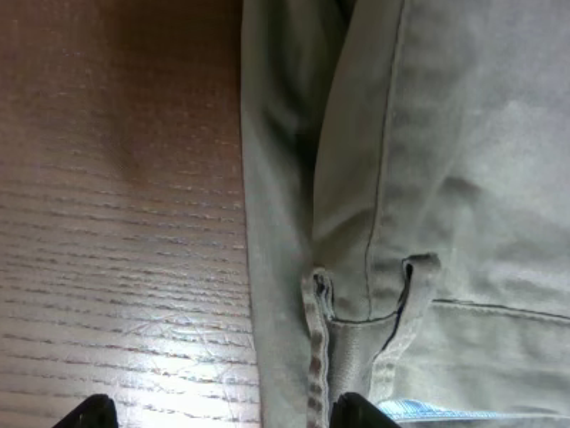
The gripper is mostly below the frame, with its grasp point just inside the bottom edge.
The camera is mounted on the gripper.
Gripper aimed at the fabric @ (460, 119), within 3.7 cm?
nope
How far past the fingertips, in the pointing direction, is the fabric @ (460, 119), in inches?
2.8
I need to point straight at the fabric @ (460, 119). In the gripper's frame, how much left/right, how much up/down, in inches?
right 2.8 / up 1.9
